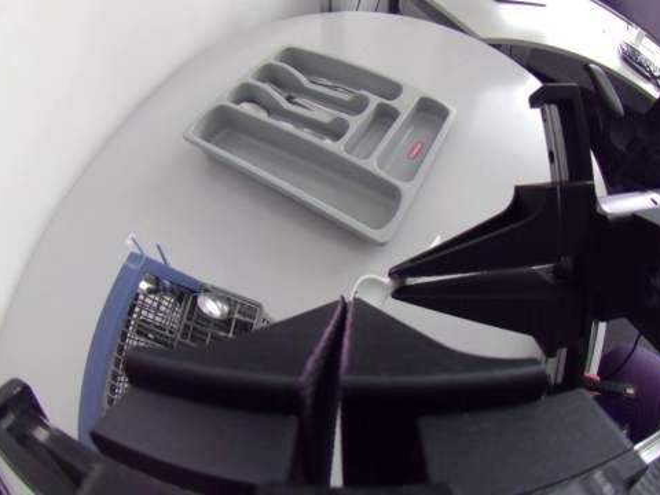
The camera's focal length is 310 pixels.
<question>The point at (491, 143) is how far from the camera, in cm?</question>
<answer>46.2 cm</answer>
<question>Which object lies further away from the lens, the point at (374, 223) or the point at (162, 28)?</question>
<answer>the point at (162, 28)</answer>
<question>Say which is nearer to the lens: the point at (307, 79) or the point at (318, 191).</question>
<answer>the point at (318, 191)</answer>
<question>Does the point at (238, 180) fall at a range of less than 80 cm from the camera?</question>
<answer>yes</answer>
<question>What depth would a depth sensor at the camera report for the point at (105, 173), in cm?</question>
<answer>49.6 cm</answer>
